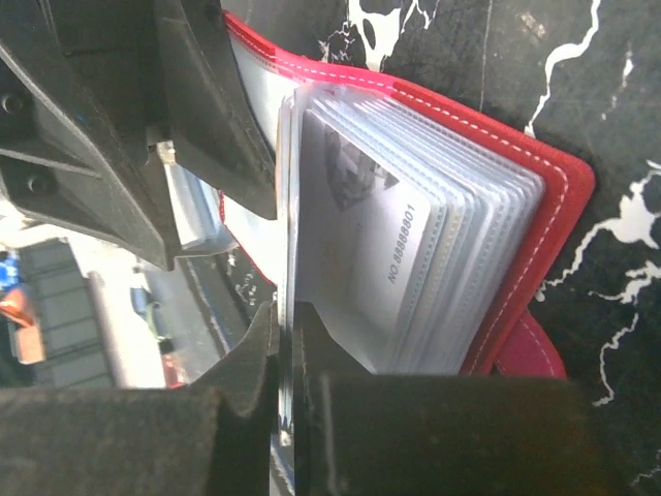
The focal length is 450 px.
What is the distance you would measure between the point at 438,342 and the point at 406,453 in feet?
0.300

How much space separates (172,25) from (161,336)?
0.809 meters

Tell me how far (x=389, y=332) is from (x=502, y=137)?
0.054m

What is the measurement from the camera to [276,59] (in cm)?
15.9

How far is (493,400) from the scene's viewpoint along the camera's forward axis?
0.035m

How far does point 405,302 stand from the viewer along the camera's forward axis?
0.362ft

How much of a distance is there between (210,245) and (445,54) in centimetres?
19.0

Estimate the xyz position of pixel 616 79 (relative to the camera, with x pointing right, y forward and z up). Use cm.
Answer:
(5.4, 8.9, 3.2)

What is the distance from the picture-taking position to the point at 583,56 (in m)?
0.092

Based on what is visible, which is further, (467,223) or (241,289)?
(241,289)

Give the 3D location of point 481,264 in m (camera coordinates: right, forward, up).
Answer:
(0.035, 0.106, -0.004)

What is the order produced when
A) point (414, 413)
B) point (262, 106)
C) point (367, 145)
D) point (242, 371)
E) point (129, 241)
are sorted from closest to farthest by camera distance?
point (414, 413), point (242, 371), point (367, 145), point (129, 241), point (262, 106)

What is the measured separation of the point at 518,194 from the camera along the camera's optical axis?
99mm

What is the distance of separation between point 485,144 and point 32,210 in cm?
15.4

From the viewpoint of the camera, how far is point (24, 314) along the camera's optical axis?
2.468 meters

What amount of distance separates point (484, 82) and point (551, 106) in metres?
0.019

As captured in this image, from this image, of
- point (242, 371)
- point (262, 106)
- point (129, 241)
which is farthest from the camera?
point (262, 106)

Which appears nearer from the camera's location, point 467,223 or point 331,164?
point 467,223

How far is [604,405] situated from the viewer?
0.108 m

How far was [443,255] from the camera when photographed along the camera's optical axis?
4.08 inches

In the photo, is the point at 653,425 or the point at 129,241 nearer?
the point at 653,425

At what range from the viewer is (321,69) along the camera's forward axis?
148mm

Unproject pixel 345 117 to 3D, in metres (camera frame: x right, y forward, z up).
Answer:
(0.004, 0.124, 0.036)
